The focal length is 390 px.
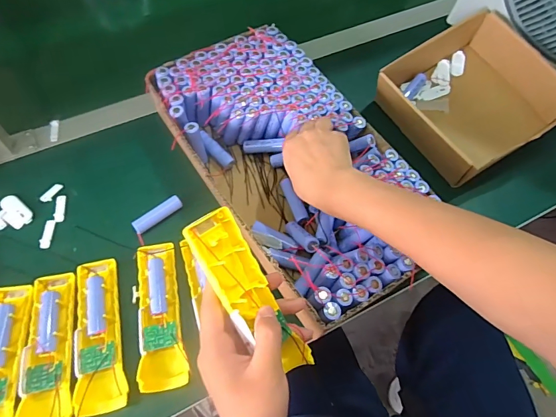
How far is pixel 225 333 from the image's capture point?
31.7cm

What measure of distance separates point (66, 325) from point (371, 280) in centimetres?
33.9

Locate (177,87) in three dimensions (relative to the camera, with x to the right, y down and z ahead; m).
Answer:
(-0.135, -0.161, 0.524)

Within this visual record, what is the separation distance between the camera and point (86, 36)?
97.5 centimetres

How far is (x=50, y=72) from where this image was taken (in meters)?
0.934

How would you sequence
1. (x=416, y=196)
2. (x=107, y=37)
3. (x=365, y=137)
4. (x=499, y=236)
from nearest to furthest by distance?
(x=499, y=236) < (x=416, y=196) < (x=365, y=137) < (x=107, y=37)

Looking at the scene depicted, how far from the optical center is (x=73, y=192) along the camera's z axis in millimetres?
528

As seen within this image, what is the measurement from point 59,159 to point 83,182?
5.7 centimetres

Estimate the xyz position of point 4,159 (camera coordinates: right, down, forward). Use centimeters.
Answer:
(-38.2, -6.8, 54.6)

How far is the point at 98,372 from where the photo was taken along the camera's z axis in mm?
406

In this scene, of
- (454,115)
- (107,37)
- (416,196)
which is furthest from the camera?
(107,37)

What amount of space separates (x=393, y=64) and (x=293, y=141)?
0.223 m

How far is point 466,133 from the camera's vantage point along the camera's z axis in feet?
2.488

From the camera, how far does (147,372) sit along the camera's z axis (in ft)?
1.348

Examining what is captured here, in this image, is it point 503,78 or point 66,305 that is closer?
point 66,305

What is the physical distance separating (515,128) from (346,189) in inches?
17.79

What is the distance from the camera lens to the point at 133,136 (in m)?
0.577

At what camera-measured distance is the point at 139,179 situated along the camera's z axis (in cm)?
55.2

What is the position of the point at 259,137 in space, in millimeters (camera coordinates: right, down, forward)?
(-27, -101, 559)

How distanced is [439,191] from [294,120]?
253 millimetres

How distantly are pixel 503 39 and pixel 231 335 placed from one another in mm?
605

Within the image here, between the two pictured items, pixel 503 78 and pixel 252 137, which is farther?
pixel 503 78

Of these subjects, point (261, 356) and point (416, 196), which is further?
point (416, 196)
